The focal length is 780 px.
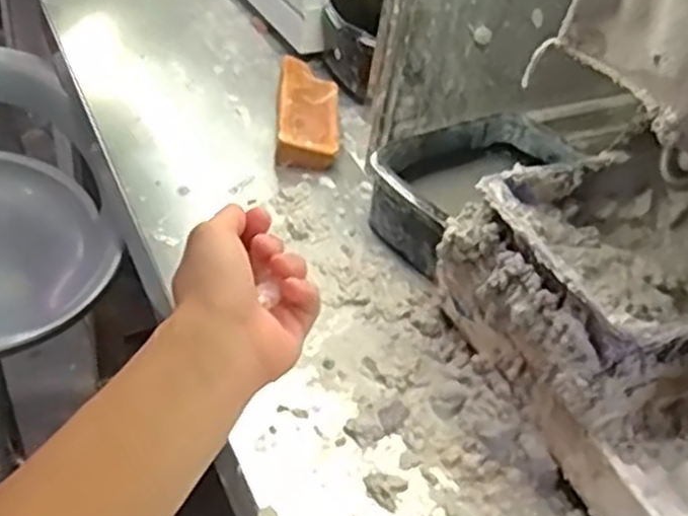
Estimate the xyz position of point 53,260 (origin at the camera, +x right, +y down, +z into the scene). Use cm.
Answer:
(-32.6, 0.2, 85.8)

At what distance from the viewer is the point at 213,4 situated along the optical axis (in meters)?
1.008

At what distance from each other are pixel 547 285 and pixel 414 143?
0.230m

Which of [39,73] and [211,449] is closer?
[211,449]

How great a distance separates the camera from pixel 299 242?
652 mm

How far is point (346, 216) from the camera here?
692 mm

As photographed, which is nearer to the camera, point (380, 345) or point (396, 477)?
point (396, 477)

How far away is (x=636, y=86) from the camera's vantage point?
498mm

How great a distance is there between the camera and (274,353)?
0.366 meters

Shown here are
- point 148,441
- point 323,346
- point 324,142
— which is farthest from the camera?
point 324,142

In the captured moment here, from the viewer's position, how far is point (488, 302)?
0.522 metres

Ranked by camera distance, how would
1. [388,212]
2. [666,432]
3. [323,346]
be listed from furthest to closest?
1. [388,212]
2. [323,346]
3. [666,432]

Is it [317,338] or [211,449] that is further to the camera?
[317,338]

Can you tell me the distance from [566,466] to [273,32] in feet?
2.162

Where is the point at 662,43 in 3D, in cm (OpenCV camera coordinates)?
(18.7, -12.7, 47.0)

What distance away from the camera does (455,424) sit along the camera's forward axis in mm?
531

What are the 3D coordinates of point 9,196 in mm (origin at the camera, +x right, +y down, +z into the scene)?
(-412, -76, 938)

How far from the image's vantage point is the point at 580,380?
18.12 inches

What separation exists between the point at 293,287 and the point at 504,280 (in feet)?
0.538

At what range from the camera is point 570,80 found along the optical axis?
2.653 ft

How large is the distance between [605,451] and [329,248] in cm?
27.6

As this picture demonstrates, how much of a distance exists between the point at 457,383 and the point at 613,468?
0.397 feet

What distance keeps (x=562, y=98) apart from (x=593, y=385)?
0.458 m
